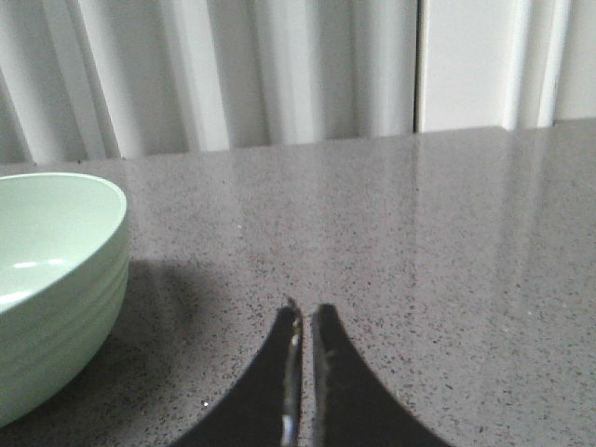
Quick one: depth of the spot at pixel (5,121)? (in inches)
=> It's roughly 25.6 inches from the lens.
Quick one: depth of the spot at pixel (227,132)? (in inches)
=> It's roughly 25.7 inches from the lens.
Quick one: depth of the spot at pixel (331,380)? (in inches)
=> It's roughly 3.1 inches from the lens.
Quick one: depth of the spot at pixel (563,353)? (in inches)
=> It's roughly 10.4 inches from the lens.
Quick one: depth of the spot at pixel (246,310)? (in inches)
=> It's roughly 12.8 inches from the lens.
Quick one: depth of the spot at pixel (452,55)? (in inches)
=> It's roughly 23.7 inches from the lens.
